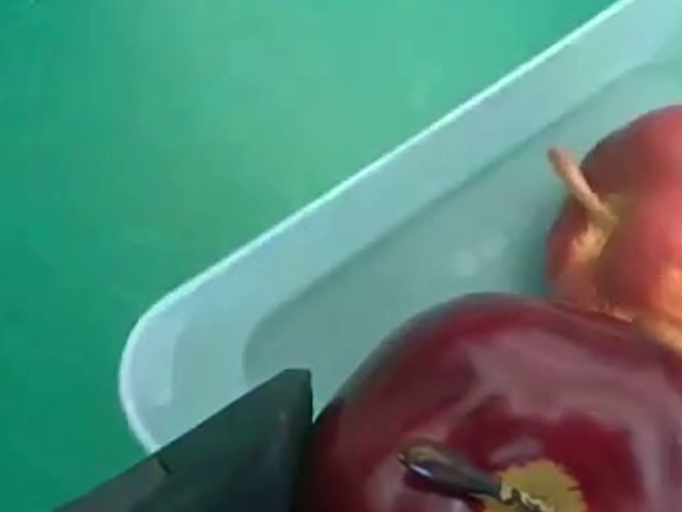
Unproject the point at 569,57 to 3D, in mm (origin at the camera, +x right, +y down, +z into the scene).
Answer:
(57, -49, 164)

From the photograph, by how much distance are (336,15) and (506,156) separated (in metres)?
0.068

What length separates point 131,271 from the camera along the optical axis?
214 mm

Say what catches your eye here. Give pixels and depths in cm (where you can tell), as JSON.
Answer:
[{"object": "dark red apple", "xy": [515, 485], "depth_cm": 7.6}, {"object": "clear pale-green basket", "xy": [212, 328]}]

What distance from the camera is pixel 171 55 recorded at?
0.219m

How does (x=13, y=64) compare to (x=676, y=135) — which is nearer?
(x=676, y=135)

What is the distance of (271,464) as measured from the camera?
3.26 inches

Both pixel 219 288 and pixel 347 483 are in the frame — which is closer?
pixel 347 483

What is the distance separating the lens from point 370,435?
0.083 meters

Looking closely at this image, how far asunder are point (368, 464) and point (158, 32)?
17.6cm

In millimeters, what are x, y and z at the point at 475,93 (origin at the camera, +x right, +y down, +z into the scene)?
(42, -51, 212)

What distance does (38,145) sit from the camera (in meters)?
0.219

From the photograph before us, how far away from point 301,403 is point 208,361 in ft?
0.392

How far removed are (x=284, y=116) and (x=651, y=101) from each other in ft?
0.378

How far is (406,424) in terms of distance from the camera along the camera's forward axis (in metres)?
0.081

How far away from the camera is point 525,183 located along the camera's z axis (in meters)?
0.207

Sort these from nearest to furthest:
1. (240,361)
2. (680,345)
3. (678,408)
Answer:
1. (678,408)
2. (680,345)
3. (240,361)

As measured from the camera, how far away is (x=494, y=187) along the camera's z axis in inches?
8.18
